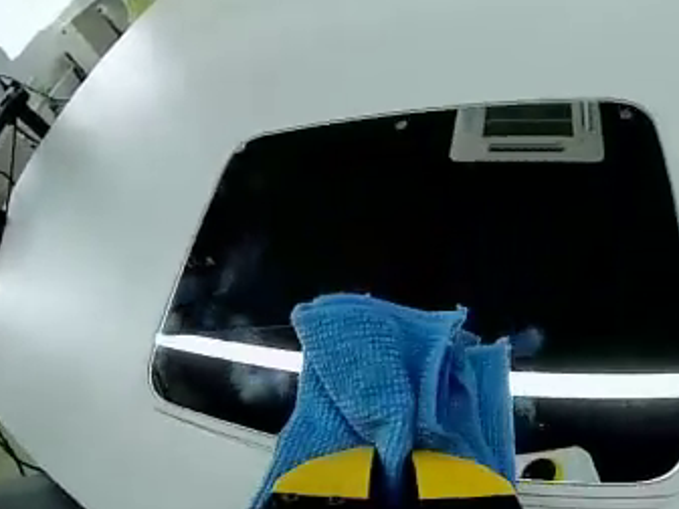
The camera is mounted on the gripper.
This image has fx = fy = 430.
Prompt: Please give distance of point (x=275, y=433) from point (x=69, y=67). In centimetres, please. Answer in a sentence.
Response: A string stretched from point (x=275, y=433) to point (x=69, y=67) would measure 529.7 centimetres.

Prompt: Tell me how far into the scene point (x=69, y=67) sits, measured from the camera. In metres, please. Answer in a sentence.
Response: The estimated depth of point (x=69, y=67) from the camera is 3.826 metres.

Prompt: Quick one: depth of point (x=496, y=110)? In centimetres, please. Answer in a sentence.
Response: From the viewpoint of this photo, point (x=496, y=110) is 18.5 centimetres away.

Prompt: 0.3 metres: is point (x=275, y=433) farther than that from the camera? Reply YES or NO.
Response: NO

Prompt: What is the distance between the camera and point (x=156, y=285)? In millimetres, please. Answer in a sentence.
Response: The camera is separated from point (x=156, y=285) by 234 millimetres.

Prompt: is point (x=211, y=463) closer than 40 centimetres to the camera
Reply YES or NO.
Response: YES

